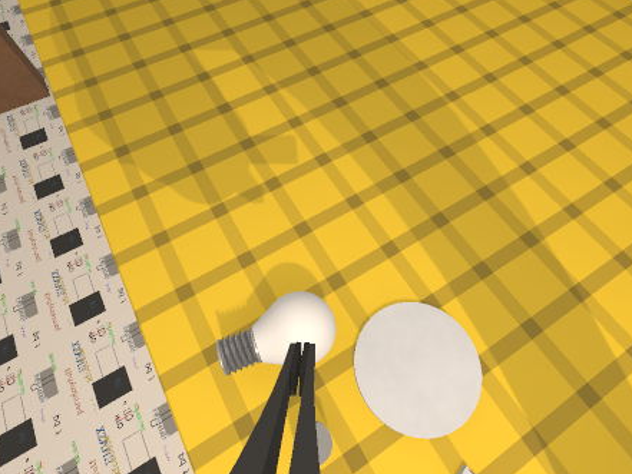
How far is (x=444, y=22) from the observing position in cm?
45.6

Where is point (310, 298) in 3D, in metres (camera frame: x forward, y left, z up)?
(0.264, 0.004, -0.042)

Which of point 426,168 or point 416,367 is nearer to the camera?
point 416,367

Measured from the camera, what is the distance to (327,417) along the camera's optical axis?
27.5 centimetres

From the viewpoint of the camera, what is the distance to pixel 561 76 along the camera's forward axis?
0.418m

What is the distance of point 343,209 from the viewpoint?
0.344m

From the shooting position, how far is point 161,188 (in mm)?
352

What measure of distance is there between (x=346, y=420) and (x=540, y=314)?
0.176m

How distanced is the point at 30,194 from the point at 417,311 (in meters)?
1.394

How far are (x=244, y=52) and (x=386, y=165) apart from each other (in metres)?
0.224

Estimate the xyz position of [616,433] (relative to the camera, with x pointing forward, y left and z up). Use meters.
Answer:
(0.272, -0.211, -0.137)

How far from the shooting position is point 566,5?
1.551 feet

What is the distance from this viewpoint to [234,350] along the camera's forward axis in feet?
0.851

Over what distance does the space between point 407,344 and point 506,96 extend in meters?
0.298

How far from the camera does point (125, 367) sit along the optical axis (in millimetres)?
1012
